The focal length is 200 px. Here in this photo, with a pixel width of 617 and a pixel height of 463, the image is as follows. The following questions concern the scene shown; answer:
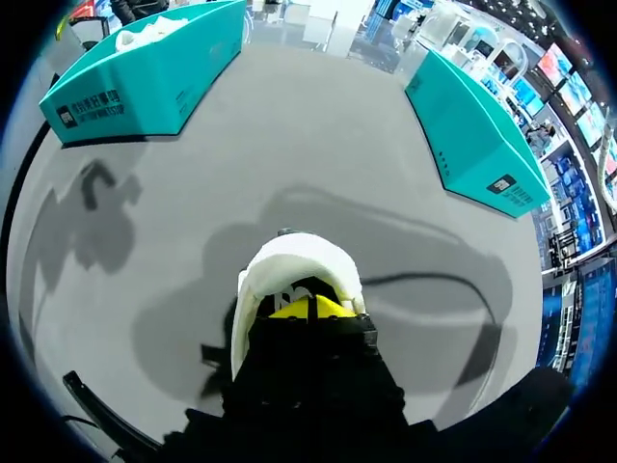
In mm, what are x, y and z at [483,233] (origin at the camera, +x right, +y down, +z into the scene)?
(317, 21, 283)

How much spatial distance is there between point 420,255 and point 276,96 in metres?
0.310

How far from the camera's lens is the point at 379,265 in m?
0.212

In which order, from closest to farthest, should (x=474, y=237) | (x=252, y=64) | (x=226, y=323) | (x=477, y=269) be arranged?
(x=226, y=323)
(x=477, y=269)
(x=474, y=237)
(x=252, y=64)

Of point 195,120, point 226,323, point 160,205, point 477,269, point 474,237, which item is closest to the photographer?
point 226,323

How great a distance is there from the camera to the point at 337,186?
0.773ft

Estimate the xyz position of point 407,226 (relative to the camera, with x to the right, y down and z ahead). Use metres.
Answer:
(0.119, 0.004, 0.240)

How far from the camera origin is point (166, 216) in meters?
0.175

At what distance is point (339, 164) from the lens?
24.9 centimetres

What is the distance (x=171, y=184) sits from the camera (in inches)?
7.40

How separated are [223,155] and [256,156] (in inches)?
1.62

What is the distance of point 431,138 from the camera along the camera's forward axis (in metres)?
0.314

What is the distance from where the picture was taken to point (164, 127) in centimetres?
19.4

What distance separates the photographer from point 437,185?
11.22 inches

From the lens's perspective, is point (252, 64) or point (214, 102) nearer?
point (214, 102)

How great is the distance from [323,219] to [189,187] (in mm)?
152

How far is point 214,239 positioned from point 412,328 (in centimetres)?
23.5

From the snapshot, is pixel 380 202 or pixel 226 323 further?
pixel 380 202

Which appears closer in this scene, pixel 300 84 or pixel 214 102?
pixel 214 102

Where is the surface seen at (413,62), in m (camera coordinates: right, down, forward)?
(0.396, -0.637, 0.551)

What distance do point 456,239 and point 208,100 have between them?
436mm

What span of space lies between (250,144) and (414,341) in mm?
309

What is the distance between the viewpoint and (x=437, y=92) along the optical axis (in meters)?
0.279
